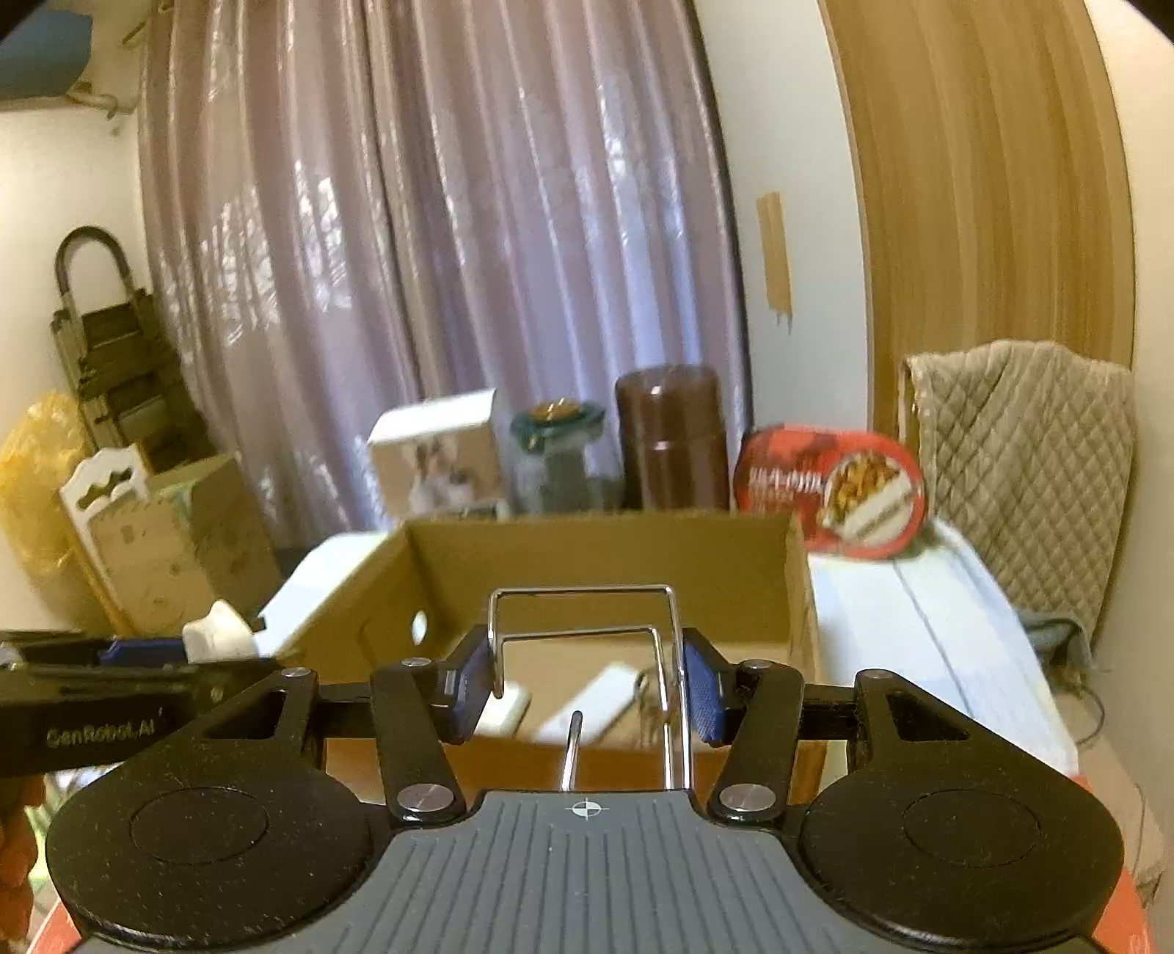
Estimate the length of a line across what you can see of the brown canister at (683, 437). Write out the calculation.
Physical size ≈ 10.6 cm
Opposite edges: (621, 443), (725, 434)
Apparent size = √((725 - 621)² + (443 - 434)²) = 104 px
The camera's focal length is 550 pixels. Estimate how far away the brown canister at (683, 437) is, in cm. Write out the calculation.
Depth = focal length × physical size / apparent size = 550 × 10.6 / 104 = 56.1 cm
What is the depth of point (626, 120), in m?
1.101
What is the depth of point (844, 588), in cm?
48.5
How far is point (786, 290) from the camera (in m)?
0.859
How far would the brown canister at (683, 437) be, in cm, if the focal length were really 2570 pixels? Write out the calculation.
Depth = focal length × physical size / apparent size = 2570 × 10.6 / 104 = 261.9 cm
